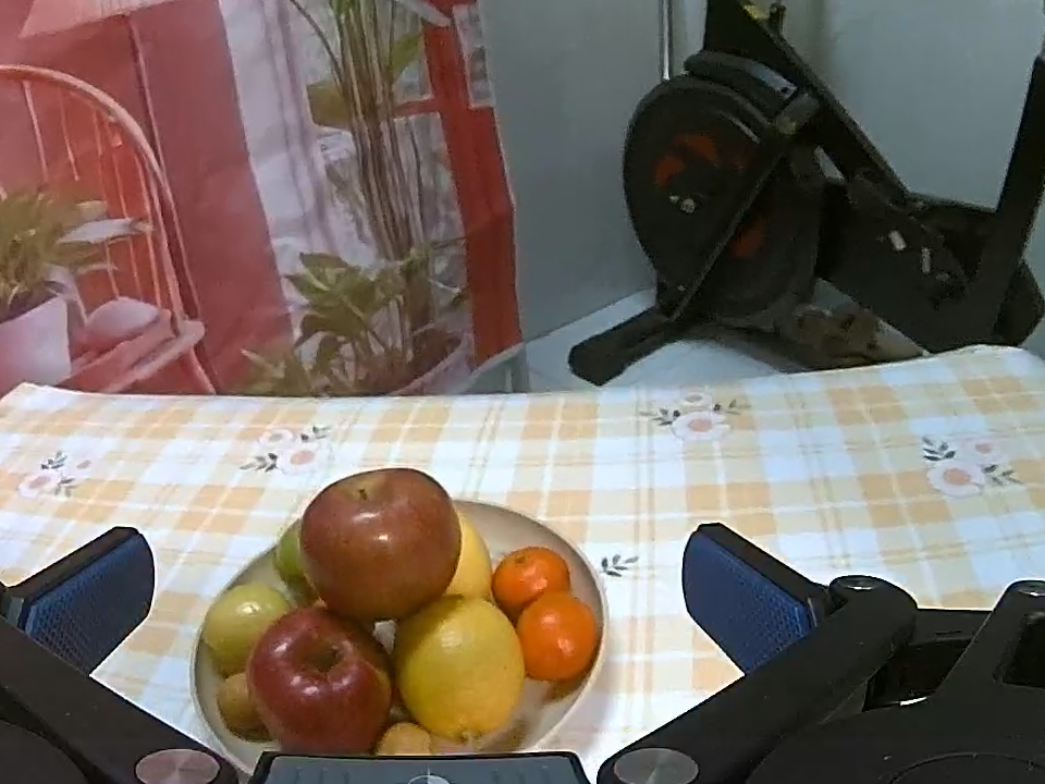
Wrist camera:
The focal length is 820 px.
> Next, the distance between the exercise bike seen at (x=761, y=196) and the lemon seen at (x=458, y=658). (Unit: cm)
116 cm
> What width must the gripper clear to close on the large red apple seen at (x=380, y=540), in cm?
6 cm
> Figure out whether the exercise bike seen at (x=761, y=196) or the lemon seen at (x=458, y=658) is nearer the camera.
The lemon
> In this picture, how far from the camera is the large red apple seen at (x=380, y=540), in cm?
30 cm
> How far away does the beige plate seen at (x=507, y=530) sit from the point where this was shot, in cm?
41 cm
